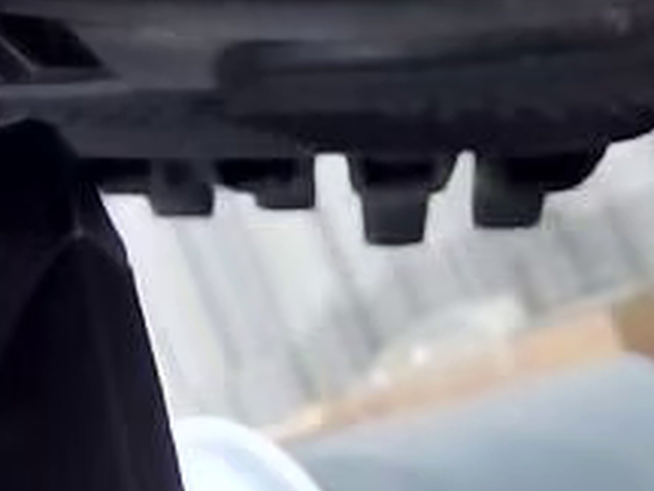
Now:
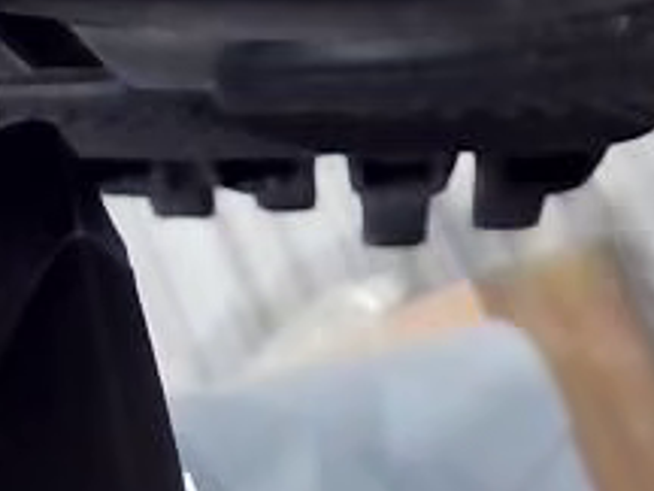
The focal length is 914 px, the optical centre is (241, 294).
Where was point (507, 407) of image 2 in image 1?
[649, 452]
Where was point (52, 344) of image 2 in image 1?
on the gripper
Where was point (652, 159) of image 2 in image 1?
out of view
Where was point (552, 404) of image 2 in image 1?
out of view
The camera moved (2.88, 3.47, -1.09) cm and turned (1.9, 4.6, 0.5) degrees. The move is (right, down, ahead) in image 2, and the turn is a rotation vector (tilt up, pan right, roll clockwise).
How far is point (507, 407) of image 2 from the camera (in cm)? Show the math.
In image 1: (649, 452)
Lens distortion: small
Without the rotation = (649, 452) rotated by (-1.9, -4.6, -0.5) degrees = (567, 475)
Shift in y = 475 − 407 = 68 px
Pixels from centre = 475 − 294 = 181 px
Depth = (focal length × move down − pixels from centre × move ahead) / shift = (914 × 3.47 − 181 × (-1.09)) / 68 = (3171.58 − (-197.29)) / 68 = 3368.87 / 68 = 49.5 cm
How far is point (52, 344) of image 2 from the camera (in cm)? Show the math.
In image 1: it moves with the camera, so can't triangulate
Estimated depth ≈ 6.2 cm
